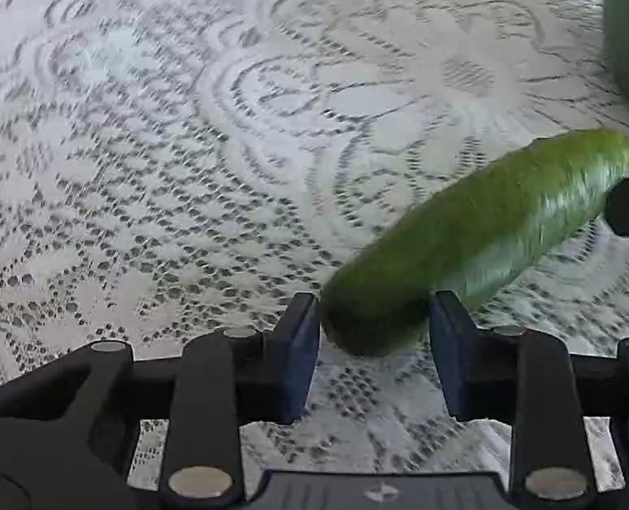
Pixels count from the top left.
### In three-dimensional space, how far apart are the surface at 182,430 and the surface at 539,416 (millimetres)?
47mm.

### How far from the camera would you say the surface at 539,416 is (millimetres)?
76mm.

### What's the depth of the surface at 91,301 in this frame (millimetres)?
190mm.

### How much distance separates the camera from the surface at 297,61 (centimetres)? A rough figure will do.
29cm.

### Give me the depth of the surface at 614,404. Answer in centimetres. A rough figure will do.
9cm.

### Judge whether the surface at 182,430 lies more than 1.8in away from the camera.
Yes.

